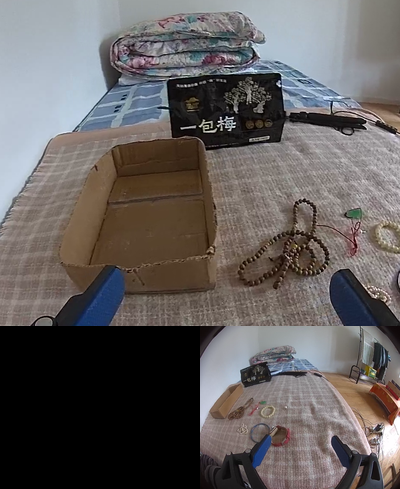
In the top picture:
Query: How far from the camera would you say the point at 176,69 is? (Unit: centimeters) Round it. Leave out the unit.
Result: 122
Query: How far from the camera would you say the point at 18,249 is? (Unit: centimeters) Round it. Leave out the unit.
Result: 32
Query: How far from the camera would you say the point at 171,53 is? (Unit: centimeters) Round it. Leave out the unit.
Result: 118
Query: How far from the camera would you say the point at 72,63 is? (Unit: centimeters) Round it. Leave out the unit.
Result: 79
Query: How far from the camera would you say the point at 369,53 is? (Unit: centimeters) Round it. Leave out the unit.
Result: 166
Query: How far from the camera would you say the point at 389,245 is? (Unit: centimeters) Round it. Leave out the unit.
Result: 28
